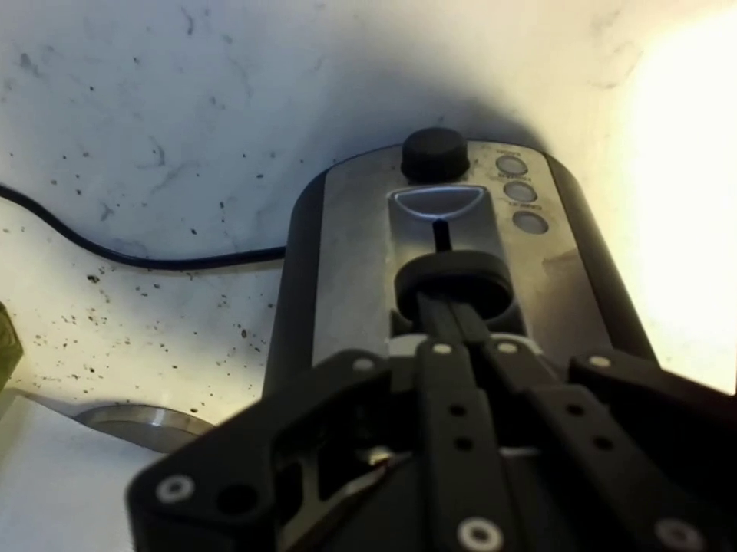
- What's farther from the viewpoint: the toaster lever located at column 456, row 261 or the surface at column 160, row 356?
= surface at column 160, row 356
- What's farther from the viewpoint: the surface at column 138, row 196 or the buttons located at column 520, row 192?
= surface at column 138, row 196
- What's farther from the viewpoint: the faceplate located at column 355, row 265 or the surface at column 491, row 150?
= surface at column 491, row 150
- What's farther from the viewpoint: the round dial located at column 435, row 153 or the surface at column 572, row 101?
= surface at column 572, row 101
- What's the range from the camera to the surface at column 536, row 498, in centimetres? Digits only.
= 8.7
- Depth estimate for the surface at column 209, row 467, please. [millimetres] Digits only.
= 89
